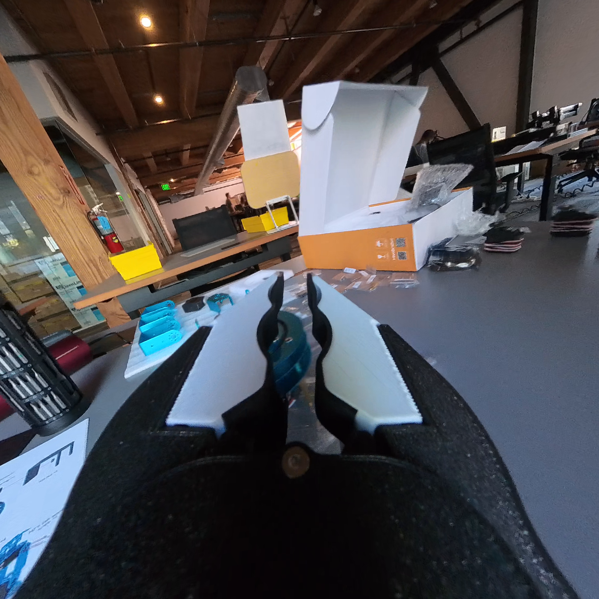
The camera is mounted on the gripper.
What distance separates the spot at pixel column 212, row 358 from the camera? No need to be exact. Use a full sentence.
In this image, the depth of the spot at pixel column 212, row 358 is roughly 8 cm.
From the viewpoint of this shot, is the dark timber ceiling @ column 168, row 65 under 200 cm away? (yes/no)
No
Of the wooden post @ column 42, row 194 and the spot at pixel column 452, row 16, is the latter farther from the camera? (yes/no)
Yes
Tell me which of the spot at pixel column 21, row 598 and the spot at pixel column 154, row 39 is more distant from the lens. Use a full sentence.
Checking the spot at pixel column 21, row 598 against the spot at pixel column 154, row 39, the farther from the camera turns out to be the spot at pixel column 154, row 39.
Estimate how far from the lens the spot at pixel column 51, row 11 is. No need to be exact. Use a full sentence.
The spot at pixel column 51, row 11 sits 284 cm from the camera.
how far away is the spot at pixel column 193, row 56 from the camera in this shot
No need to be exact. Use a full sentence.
From the lens, the spot at pixel column 193, row 56 is about 380 cm away.
